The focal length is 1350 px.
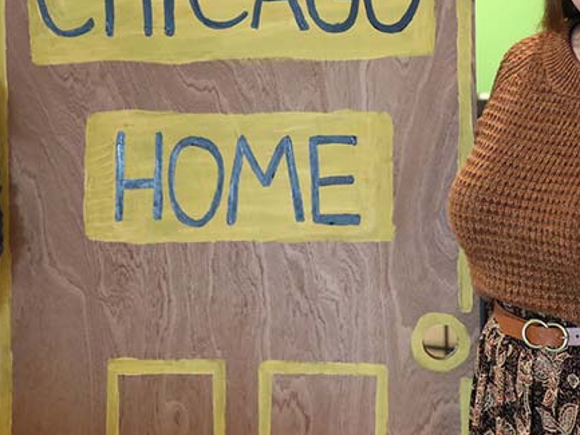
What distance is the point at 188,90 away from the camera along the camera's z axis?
2.01 metres

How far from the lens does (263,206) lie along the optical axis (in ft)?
6.64

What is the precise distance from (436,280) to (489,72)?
5.90 m

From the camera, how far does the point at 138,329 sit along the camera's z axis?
6.80 feet

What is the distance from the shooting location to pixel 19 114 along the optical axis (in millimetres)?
2043

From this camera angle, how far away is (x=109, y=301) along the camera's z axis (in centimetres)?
207

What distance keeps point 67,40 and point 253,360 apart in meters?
0.56

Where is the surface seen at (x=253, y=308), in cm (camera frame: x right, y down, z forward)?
(-5, 14, 205)

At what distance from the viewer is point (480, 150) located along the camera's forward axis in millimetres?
1882

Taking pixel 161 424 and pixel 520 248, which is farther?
pixel 161 424

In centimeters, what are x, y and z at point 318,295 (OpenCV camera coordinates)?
(4, 12, 204)

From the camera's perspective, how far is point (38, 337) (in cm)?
210

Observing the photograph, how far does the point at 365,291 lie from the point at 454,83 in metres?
0.34

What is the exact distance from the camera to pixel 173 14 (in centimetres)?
200

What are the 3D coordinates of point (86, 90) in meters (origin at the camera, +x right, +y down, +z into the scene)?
(-0.31, -0.19, 2.03)

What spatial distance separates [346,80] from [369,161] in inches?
4.9

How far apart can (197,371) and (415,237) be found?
1.29 feet

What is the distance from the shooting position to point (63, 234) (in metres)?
2.06

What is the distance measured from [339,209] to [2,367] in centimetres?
59
